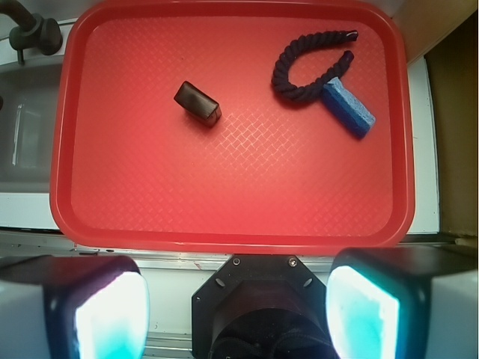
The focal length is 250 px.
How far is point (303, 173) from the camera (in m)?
0.277
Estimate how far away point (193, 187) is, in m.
0.282
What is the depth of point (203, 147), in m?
0.284
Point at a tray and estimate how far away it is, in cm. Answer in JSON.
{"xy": [224, 232], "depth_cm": 27.9}
